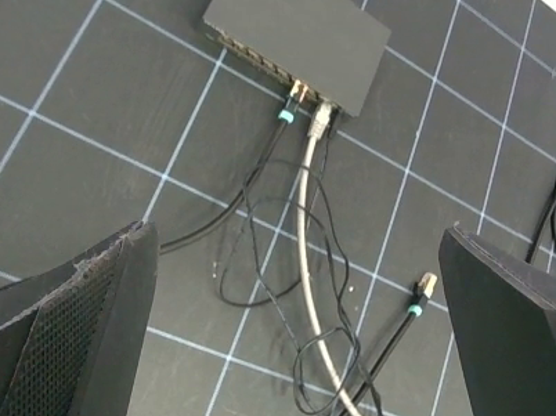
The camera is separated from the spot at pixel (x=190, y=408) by 0.417 meters.
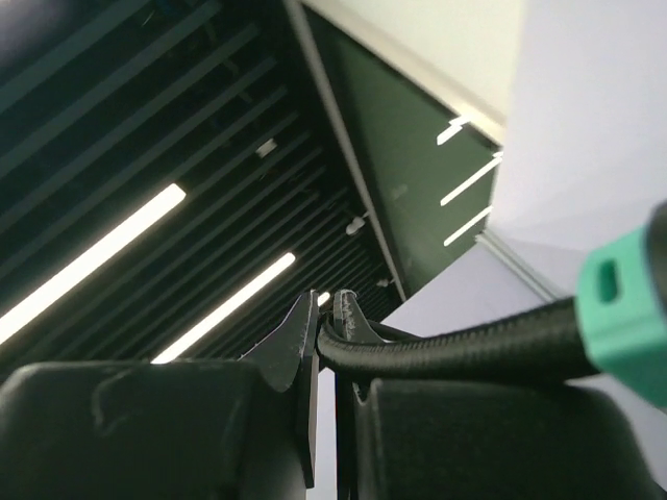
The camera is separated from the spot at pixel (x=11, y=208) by 1.342 meters.
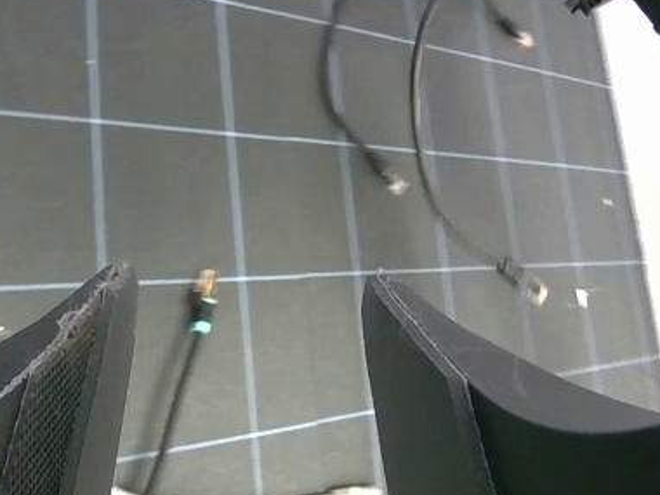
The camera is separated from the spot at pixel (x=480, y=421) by 0.080 meters.
